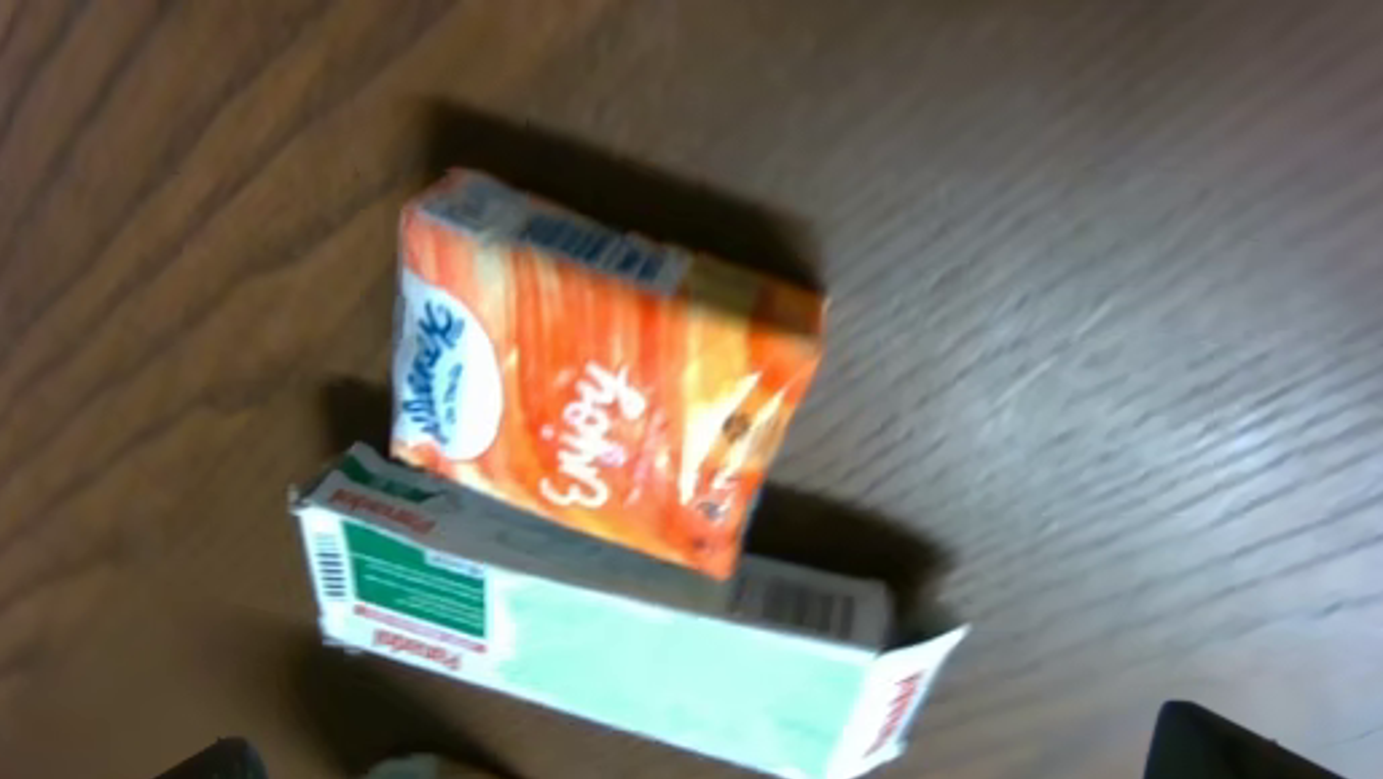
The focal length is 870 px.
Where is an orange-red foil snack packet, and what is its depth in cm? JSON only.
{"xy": [605, 358], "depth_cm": 14.5}
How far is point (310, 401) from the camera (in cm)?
20.3
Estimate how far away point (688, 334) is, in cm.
14.1
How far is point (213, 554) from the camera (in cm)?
24.2
